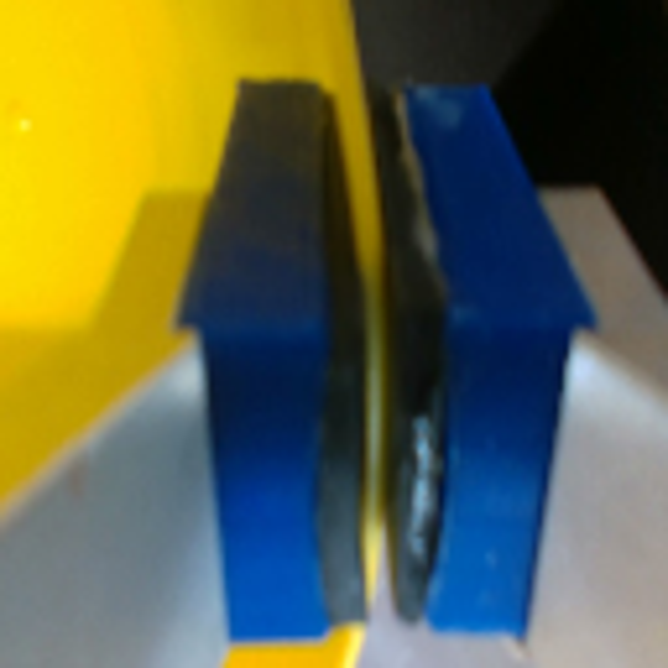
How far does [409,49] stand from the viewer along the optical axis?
17.70 inches

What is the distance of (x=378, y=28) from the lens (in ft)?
1.465

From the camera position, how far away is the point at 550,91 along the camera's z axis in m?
0.359

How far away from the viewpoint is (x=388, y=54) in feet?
1.478

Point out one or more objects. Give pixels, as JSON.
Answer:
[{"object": "yellow bowl", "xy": [106, 185]}]

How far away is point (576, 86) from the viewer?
1.157 ft
